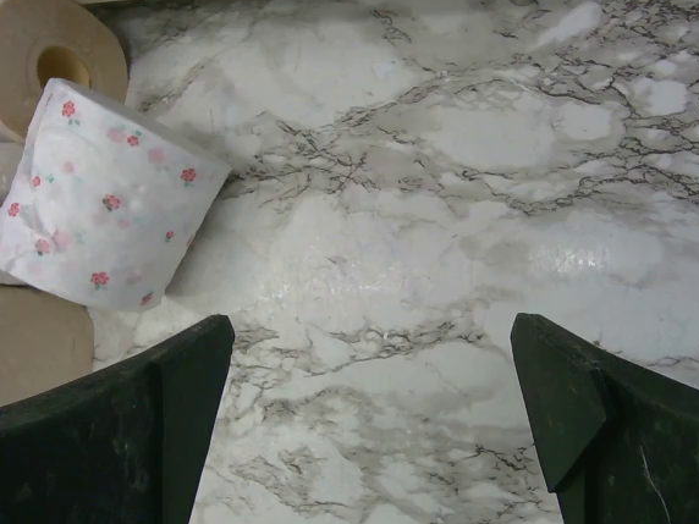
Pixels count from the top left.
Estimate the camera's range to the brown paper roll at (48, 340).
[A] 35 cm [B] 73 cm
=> A
